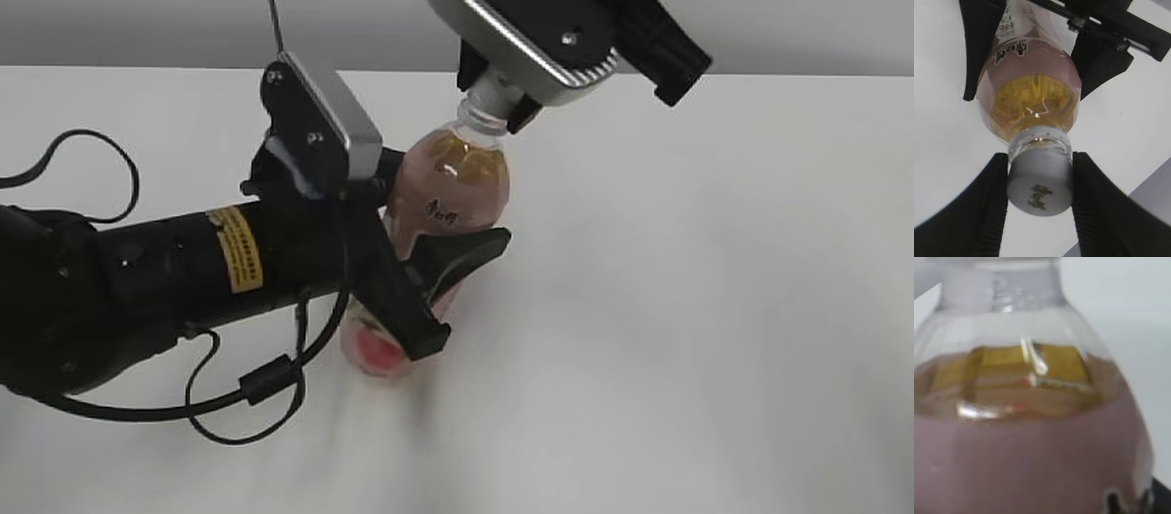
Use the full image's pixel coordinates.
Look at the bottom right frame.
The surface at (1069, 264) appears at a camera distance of 24.3 in.
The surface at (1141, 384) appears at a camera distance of 14.1 in.
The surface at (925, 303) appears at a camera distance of 22.3 in.
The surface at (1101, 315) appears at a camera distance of 18.4 in.
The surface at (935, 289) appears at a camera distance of 24.0 in.
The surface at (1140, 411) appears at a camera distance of 12.9 in.
